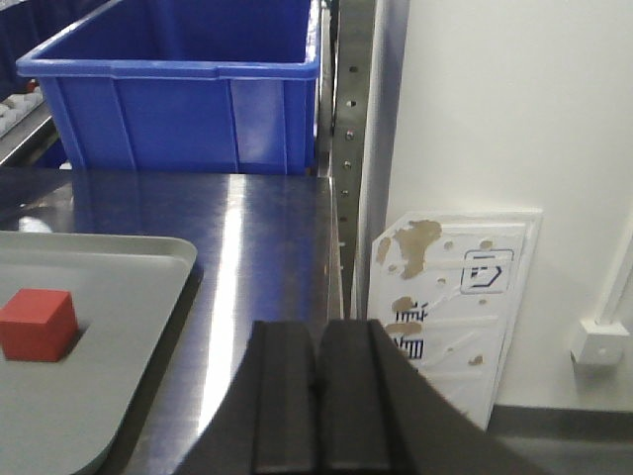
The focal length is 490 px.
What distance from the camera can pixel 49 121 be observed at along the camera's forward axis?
2.530ft

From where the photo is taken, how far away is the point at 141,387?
32.0 cm

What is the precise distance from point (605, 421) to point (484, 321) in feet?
1.349

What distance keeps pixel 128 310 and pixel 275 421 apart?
0.333 m

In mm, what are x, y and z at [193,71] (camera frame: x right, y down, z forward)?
(-138, -169, 553)

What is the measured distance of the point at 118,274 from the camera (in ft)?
1.379

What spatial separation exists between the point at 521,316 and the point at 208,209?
0.707m

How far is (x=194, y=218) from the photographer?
0.521 meters

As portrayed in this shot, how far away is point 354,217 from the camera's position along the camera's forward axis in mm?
805

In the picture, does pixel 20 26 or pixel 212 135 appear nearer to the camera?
pixel 212 135

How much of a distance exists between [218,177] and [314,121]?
141mm

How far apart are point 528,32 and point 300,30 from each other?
16.37 inches

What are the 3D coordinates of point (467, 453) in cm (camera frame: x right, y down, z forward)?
(2.1, 3.2, 6.9)

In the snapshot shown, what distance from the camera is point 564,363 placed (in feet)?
3.365

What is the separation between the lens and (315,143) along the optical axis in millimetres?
711

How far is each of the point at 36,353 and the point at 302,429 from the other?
311 mm

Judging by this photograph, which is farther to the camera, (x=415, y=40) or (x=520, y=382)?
(x=520, y=382)

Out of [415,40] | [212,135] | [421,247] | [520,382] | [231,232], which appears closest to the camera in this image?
[231,232]

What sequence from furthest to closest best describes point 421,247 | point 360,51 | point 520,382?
1. point 520,382
2. point 421,247
3. point 360,51

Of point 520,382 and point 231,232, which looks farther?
point 520,382

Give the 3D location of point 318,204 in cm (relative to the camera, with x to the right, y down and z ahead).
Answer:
(0.3, -2.0, 55.4)

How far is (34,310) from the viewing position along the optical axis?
12.65 inches

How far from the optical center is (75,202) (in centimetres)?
54.6
